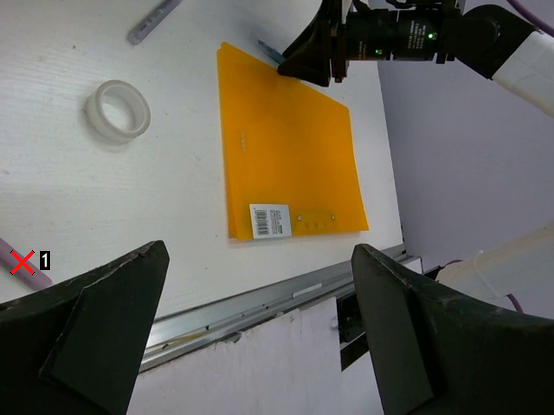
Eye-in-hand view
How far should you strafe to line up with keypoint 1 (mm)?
left by 170
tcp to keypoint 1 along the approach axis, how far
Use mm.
39
